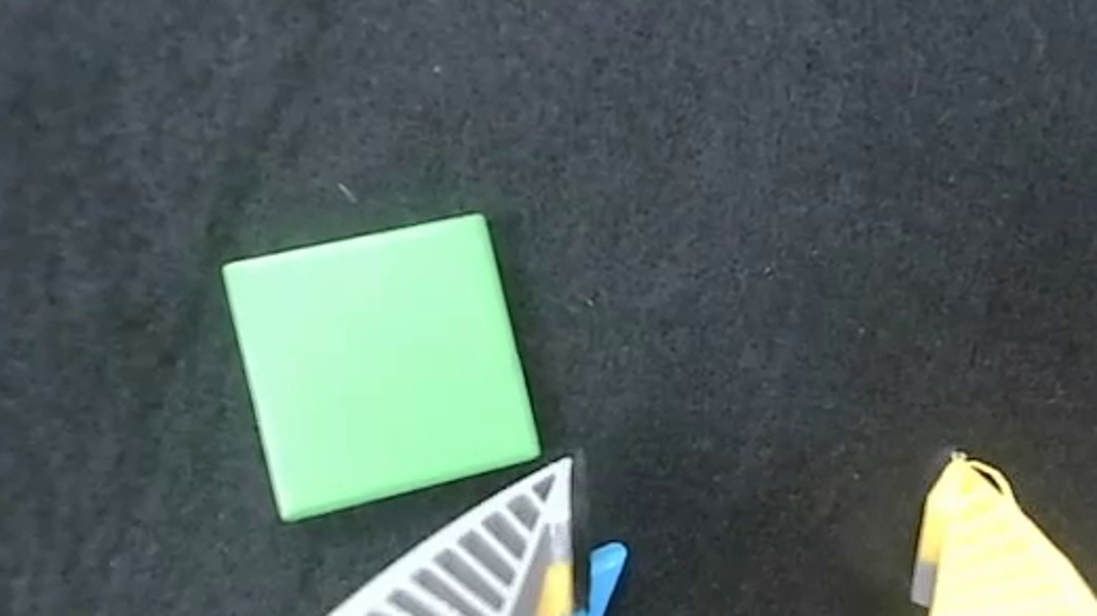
Query: I'd like to know the width of the green square. Report lengths in centimeters. Roughly is fine.
Result: 3 centimeters.
Query: What depth would a depth sensor at the camera report for the green square in centimeters? Roughly is fine.
Result: 13 centimeters.
